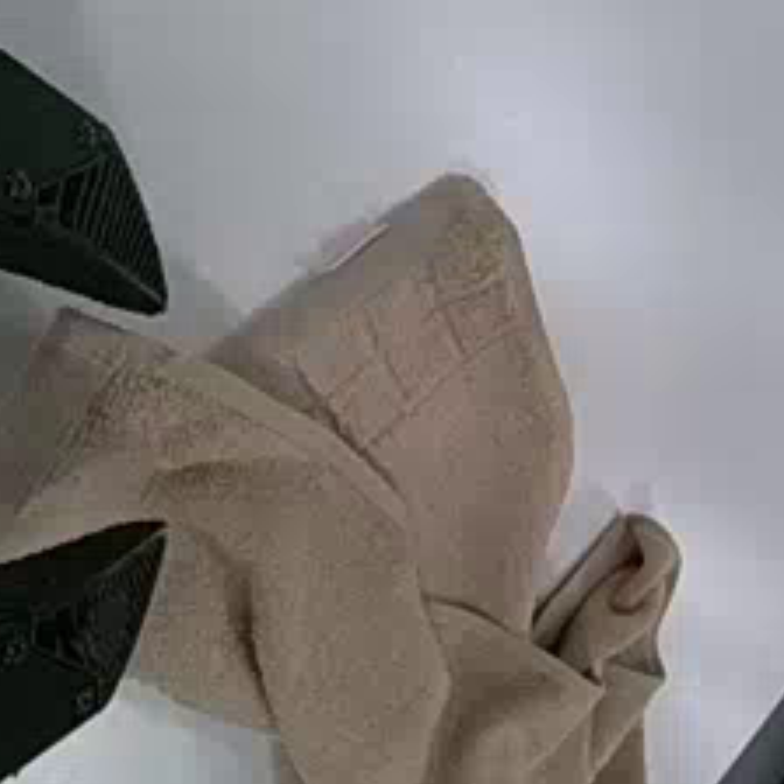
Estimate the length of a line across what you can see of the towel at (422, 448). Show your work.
True size ≈ 19.8 cm
Edges: (256, 727), (526, 276)
Size in the image = √((526 − 256)² + (727 − 276)²) = 526 px
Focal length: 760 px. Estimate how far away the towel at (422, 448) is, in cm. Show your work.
Depth = focal length × true size / size in the image = 760 × 19.8 / 526 = 28.6 cm
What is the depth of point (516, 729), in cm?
35.9
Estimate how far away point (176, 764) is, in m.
0.290
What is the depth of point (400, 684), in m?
0.312
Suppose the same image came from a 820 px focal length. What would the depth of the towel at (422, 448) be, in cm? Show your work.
Depth = focal length × true size / size in the image = 820 × 19.8 / 526 = 30.9 cm
